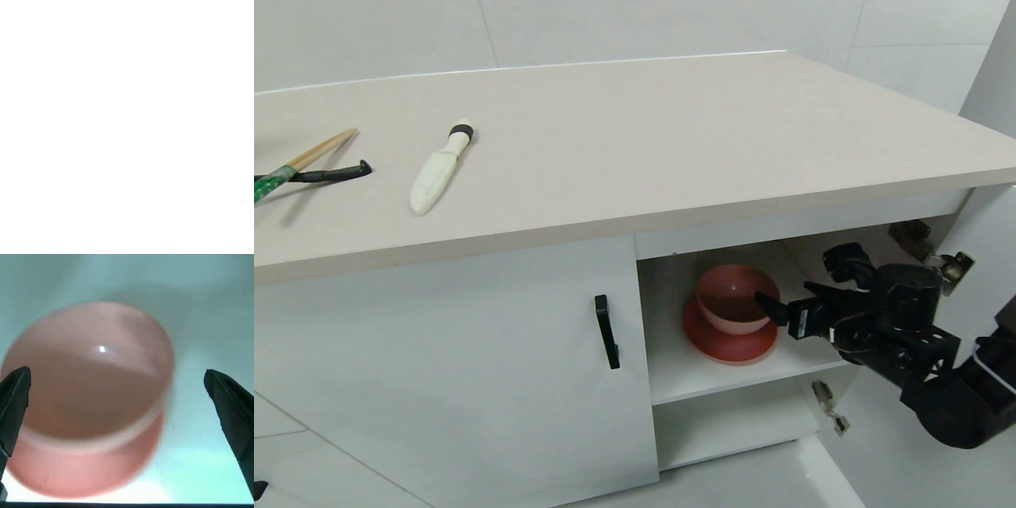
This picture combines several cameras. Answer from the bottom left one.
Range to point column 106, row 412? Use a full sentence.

By my estimate, point column 106, row 412 is 25.6 cm from the camera.

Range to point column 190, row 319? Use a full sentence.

By my estimate, point column 190, row 319 is 34.5 cm from the camera.

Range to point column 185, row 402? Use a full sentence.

By my estimate, point column 185, row 402 is 27.4 cm from the camera.

